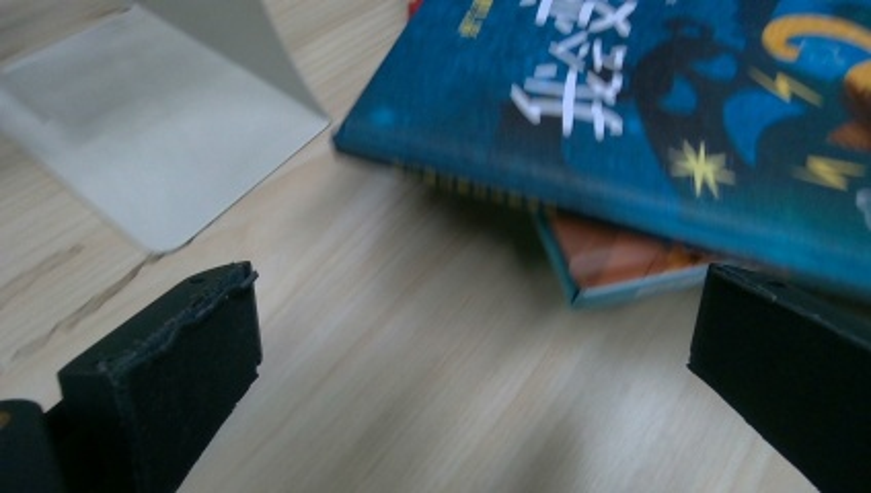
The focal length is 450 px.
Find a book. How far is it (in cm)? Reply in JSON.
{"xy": [619, 263], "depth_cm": 11.8}
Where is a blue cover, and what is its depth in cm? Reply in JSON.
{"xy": [666, 116], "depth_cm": 13.4}
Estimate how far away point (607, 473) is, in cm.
12.5
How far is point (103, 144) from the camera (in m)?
0.179
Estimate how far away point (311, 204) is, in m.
0.169
